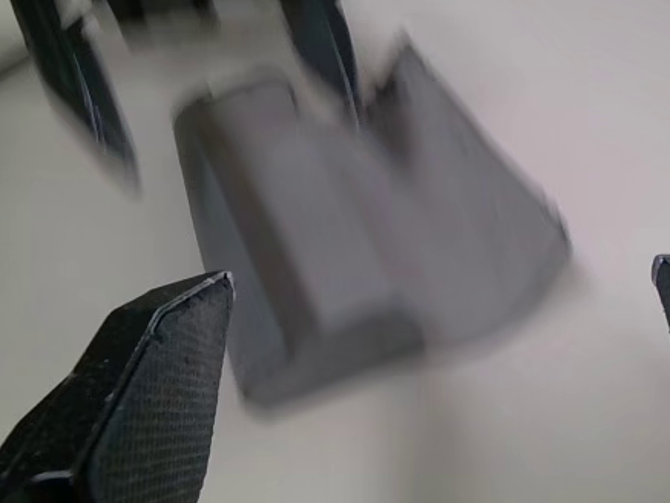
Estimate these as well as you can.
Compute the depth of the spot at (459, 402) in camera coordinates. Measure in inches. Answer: 7.2 inches
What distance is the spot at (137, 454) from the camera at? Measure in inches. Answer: 2.6 inches
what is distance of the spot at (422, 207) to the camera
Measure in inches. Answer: 9.5 inches
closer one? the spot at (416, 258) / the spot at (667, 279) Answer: the spot at (667, 279)
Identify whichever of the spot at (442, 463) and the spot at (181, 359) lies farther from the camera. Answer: the spot at (442, 463)
